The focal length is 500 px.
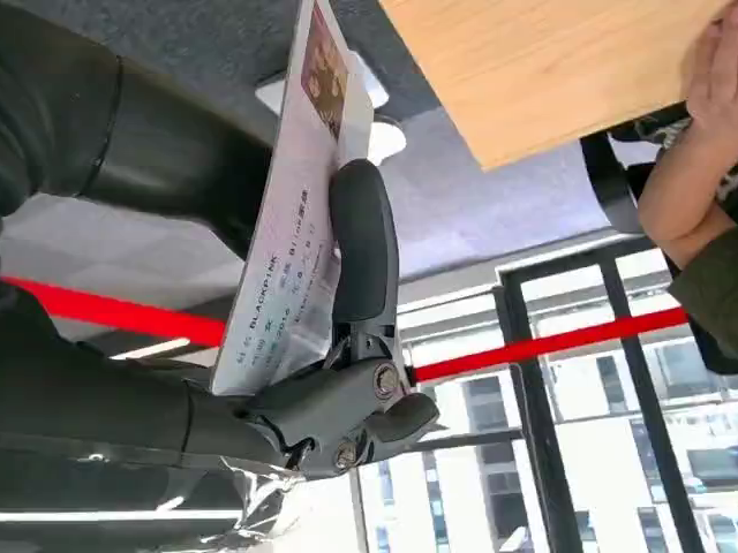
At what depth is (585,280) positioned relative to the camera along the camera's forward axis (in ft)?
10.718

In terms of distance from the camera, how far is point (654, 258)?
10.361 feet

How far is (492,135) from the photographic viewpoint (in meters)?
0.517

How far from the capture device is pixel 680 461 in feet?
8.896

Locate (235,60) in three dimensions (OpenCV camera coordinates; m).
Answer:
(-0.368, -0.596, 1.358)

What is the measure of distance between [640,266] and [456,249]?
1192 mm

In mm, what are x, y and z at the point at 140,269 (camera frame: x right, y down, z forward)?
(-1232, -40, 2626)

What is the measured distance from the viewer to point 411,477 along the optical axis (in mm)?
3328

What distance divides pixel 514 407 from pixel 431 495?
0.793m

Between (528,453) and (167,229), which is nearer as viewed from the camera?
(167,229)

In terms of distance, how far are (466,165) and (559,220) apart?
99.3 cm

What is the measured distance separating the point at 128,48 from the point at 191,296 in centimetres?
209.0

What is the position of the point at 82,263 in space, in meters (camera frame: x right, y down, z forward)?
(-1.456, -0.067, 2.461)

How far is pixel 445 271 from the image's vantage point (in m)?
3.372

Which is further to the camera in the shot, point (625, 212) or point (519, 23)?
point (625, 212)

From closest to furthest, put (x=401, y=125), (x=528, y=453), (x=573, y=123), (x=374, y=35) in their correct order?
(x=573, y=123), (x=374, y=35), (x=401, y=125), (x=528, y=453)

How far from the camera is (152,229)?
223.8 centimetres

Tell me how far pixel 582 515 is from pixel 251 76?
2.812 meters

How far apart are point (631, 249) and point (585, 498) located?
1.504m

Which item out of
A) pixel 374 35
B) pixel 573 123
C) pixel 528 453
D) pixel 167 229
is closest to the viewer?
pixel 573 123

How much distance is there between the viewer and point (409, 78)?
5.012 feet

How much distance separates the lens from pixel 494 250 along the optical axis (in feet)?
10.274

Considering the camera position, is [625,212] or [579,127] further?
[625,212]
